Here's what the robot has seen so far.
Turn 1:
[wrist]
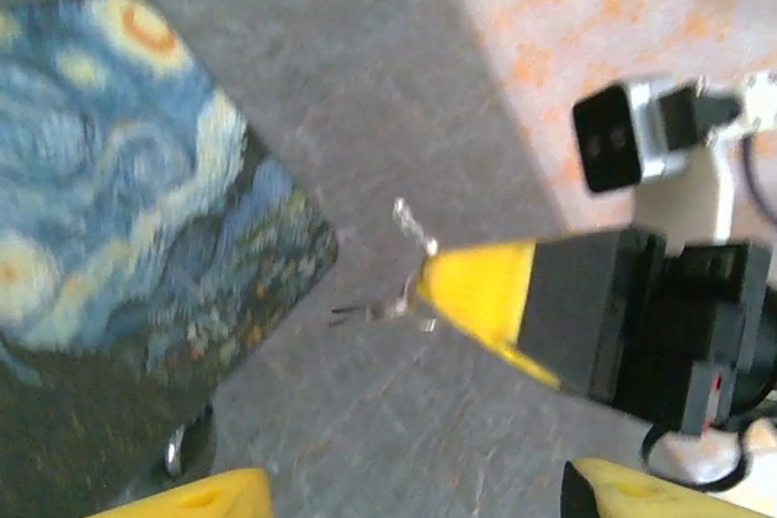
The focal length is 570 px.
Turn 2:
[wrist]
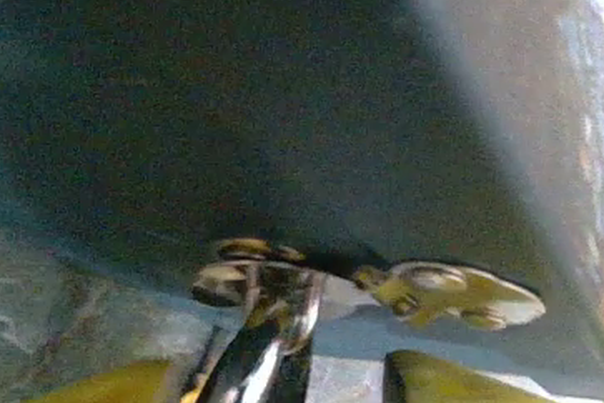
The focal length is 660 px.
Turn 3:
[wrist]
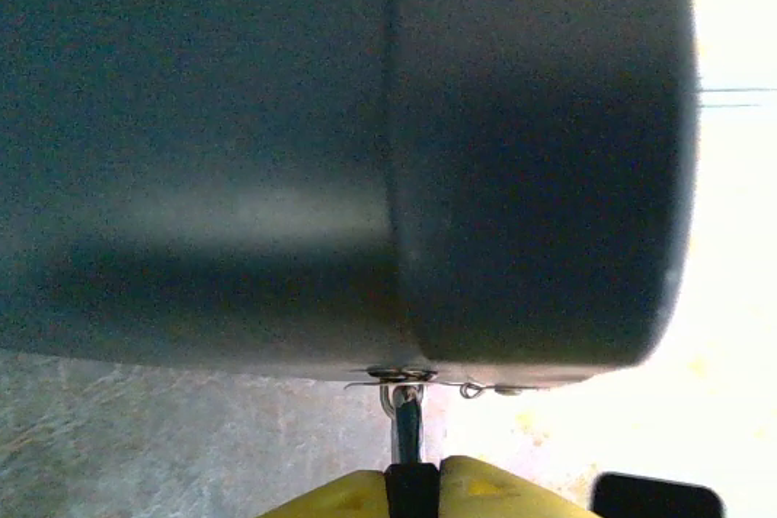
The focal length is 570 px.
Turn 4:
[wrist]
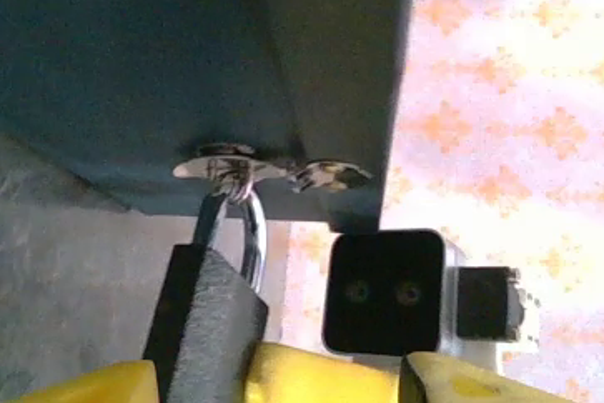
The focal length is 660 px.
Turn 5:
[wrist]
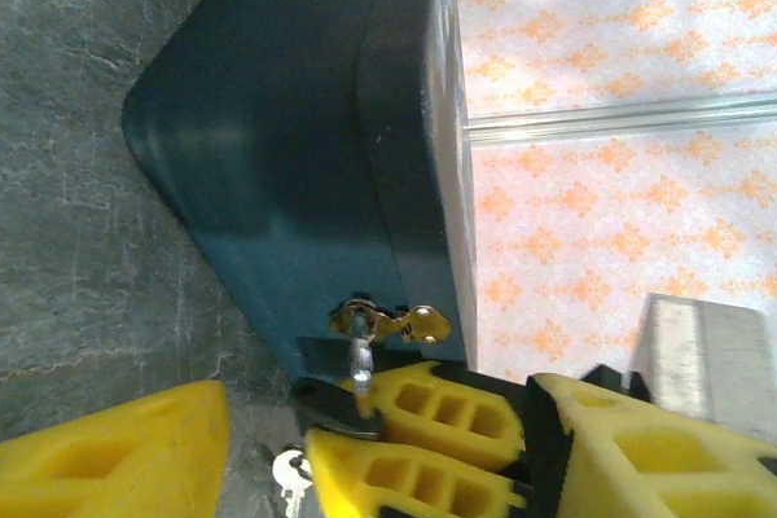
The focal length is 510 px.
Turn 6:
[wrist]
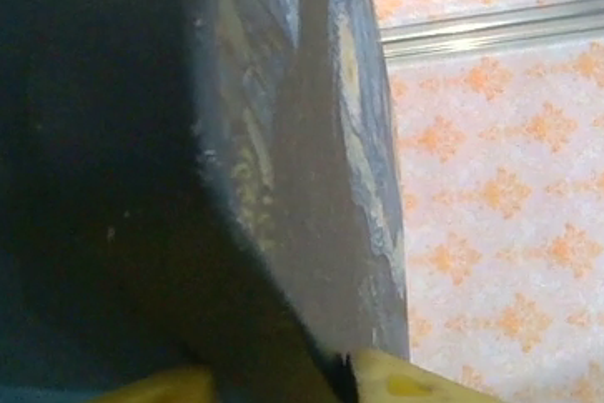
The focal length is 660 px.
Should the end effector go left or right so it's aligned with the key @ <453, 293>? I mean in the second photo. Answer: Right for the key @ <453, 293>.
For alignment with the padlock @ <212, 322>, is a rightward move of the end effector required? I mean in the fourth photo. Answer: No.
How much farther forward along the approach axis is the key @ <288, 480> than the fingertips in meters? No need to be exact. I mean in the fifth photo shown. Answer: Around 0.06 metres to go.
